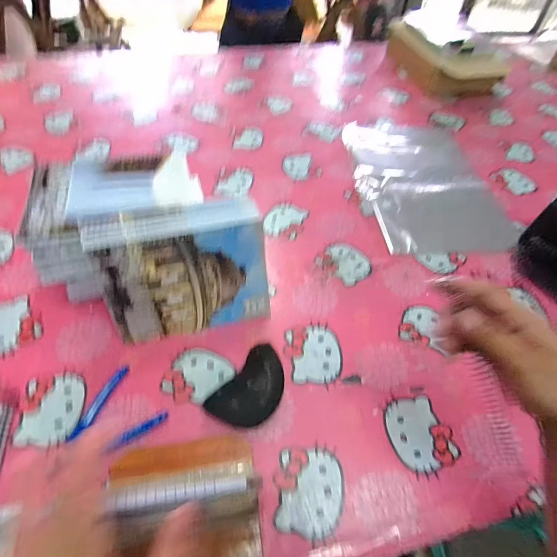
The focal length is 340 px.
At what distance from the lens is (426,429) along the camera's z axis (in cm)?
39.9

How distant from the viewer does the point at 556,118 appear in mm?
853

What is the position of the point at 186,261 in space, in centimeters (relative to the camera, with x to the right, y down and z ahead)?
(-11.0, -2.0, 40.4)

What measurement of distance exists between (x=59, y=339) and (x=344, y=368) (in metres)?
0.376

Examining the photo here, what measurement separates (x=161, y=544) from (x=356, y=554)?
232mm

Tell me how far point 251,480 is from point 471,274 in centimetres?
43.9

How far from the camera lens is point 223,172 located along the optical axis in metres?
0.661

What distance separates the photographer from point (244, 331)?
462 mm

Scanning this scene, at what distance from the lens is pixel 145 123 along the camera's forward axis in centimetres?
77.5

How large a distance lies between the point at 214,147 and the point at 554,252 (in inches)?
25.32

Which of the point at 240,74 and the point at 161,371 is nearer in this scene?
the point at 161,371

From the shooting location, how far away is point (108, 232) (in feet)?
1.217

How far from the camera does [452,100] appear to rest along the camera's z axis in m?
0.892

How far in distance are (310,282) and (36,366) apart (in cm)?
37.8

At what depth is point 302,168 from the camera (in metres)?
0.682

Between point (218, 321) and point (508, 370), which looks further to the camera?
point (218, 321)

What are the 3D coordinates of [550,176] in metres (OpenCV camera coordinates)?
(0.580, -0.217, 0.719)

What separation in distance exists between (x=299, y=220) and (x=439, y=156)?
1.226 ft

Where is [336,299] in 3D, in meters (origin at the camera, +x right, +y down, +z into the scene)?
(0.087, 0.032, 0.500)

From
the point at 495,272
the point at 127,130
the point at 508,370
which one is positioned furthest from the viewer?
the point at 127,130

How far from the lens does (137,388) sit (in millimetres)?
411

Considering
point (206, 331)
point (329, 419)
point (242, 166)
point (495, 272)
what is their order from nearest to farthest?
point (329, 419)
point (206, 331)
point (495, 272)
point (242, 166)

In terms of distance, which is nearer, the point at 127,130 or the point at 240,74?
the point at 127,130
